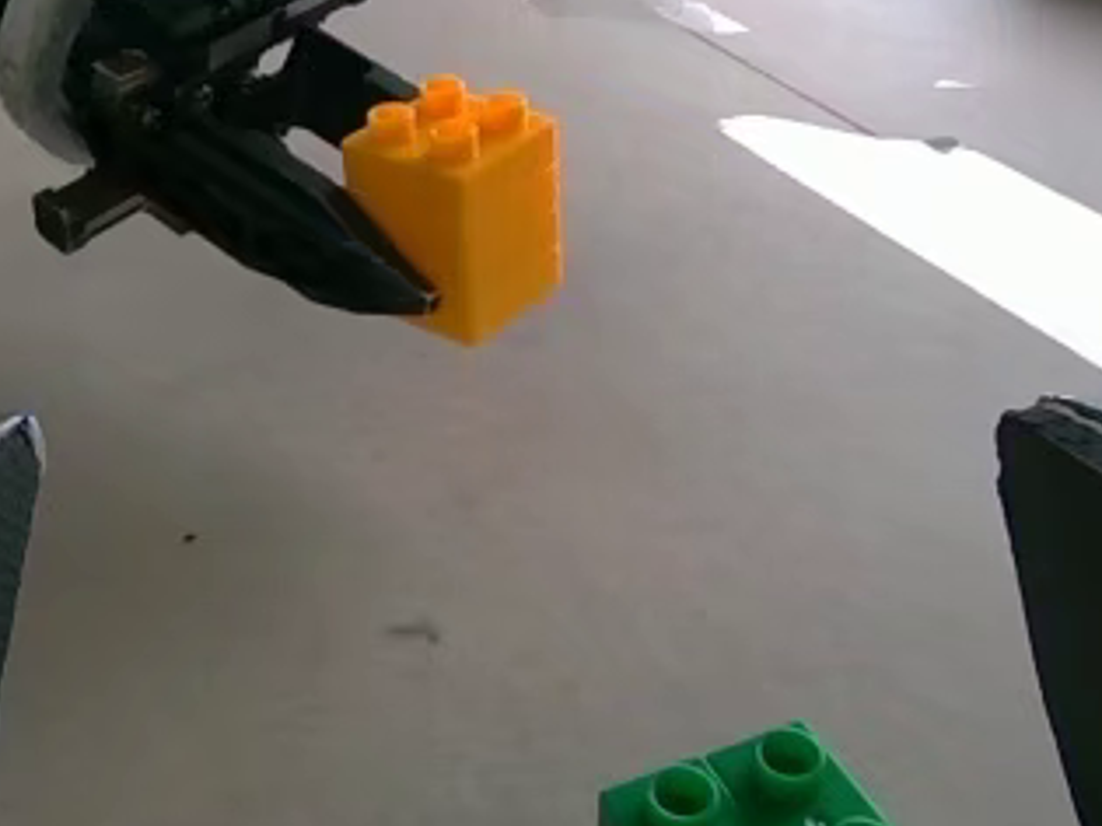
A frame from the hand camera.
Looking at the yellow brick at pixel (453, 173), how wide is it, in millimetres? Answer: 36 mm wide.
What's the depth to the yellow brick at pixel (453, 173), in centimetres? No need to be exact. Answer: I'd say 26 cm.
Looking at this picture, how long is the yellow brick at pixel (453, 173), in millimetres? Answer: Looks like 51 mm.
